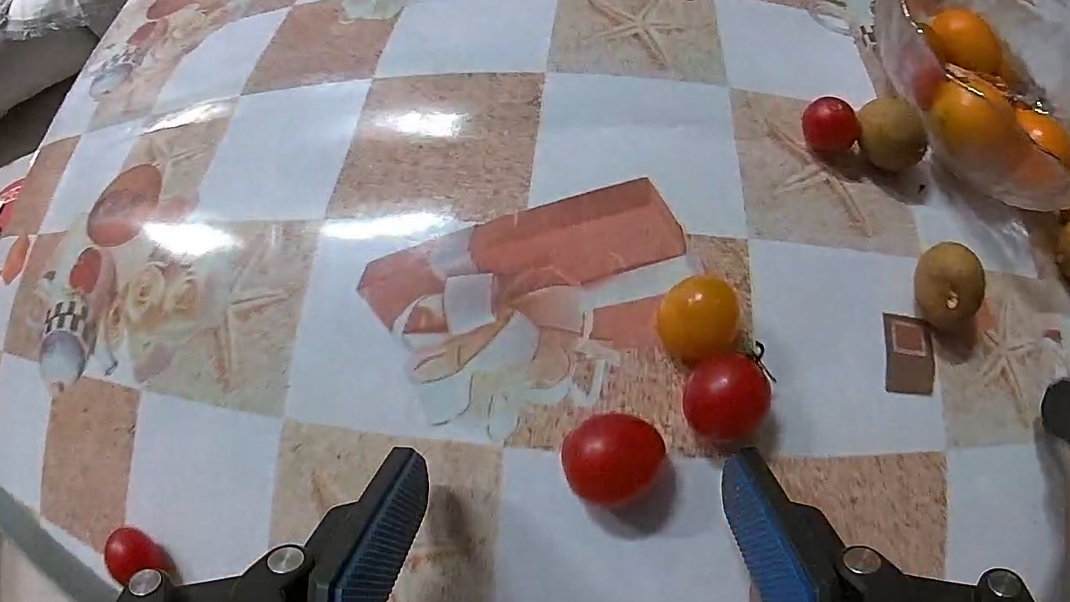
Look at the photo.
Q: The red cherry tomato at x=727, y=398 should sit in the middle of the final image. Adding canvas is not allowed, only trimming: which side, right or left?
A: left
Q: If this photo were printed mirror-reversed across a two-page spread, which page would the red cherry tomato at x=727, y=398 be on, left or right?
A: left
